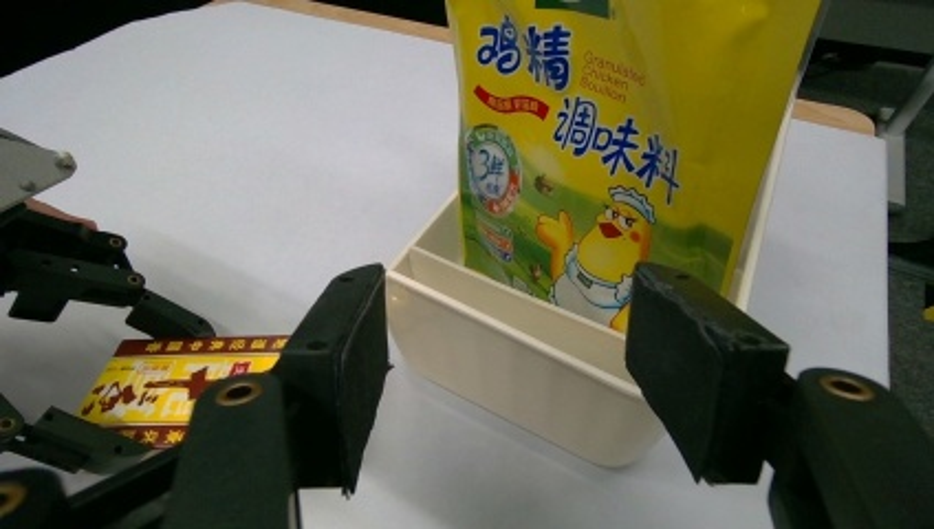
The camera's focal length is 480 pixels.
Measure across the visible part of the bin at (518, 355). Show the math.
Real size ≈ 13.9 cm
Opposite edges: (399, 254), (642, 455)
Apparent size = sqrt((642 - 399)^2 + (455 - 254)^2) = 315 px
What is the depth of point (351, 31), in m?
0.539
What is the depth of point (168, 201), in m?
0.351
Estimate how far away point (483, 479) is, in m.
0.214
